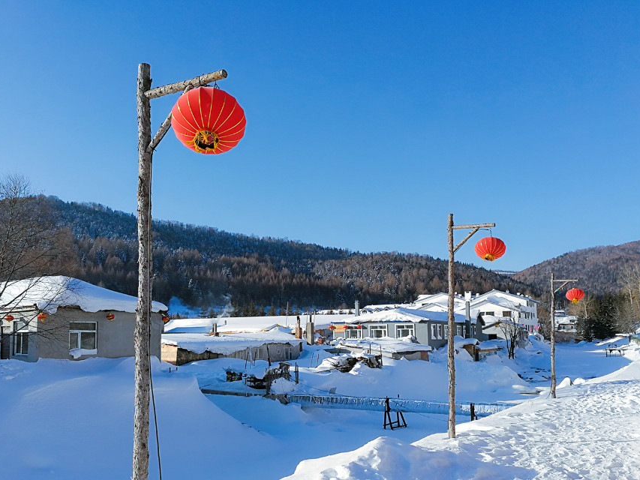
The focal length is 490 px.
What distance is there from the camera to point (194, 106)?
485cm

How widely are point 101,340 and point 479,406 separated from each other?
14.8 m

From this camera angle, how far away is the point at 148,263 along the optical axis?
544 centimetres

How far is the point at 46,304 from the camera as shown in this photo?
14.7 m

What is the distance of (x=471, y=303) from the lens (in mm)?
68428

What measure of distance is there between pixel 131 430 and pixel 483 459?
29.3 feet

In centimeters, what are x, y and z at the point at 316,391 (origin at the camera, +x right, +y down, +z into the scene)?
(-16, 750, 2413)

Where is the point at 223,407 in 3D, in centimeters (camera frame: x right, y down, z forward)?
(-383, 662, 1909)

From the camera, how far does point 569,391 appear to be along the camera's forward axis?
22.1m

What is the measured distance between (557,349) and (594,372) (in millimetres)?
23683

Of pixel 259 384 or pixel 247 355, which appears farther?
pixel 247 355

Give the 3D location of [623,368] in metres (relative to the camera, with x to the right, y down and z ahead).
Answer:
(20.26, 8.59, 33.73)

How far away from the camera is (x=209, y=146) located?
5.07 meters

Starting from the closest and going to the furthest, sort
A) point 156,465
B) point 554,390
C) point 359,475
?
1. point 359,475
2. point 156,465
3. point 554,390

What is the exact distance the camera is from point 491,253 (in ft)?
37.5

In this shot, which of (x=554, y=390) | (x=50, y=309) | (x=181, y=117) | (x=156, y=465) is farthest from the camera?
(x=554, y=390)

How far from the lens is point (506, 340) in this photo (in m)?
55.3

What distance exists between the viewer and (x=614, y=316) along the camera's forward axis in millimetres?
69585

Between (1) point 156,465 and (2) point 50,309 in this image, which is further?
(2) point 50,309

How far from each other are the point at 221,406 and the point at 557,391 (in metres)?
15.2

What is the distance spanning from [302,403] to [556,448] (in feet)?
41.0

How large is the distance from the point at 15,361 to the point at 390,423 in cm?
1335
